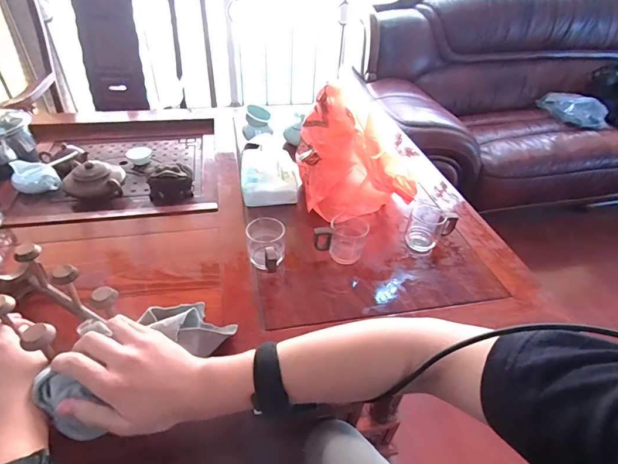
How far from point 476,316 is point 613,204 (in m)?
1.86

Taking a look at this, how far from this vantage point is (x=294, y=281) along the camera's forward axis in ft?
1.86

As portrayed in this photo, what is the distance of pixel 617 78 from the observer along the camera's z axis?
1769mm

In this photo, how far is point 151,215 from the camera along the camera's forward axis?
26.21 inches

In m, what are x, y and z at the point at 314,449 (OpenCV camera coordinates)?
(0.011, 0.464, 0.790)

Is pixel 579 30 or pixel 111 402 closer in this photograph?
pixel 111 402

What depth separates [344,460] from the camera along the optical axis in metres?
0.64

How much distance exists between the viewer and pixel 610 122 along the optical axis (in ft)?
5.61

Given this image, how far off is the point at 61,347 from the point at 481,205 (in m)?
1.73

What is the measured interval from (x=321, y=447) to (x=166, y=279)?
513mm

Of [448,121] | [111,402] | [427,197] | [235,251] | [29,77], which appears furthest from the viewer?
[29,77]

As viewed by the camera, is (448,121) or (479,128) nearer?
(448,121)

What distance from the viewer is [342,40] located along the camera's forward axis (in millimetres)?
2049

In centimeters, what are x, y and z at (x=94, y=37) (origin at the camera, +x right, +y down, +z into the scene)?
(-80.0, -72.3, 134.3)

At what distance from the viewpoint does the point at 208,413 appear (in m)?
0.36

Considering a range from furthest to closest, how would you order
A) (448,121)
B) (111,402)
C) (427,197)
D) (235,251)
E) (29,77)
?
(29,77)
(448,121)
(427,197)
(235,251)
(111,402)

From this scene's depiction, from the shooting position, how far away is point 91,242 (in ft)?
1.94

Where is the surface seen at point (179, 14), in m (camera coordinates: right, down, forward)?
(-0.588, -0.985, 1.647)

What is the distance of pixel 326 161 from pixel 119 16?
1173 mm

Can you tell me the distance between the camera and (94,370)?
1.107 ft

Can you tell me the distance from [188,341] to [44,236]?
376 mm

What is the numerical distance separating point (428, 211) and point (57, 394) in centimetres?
63.4
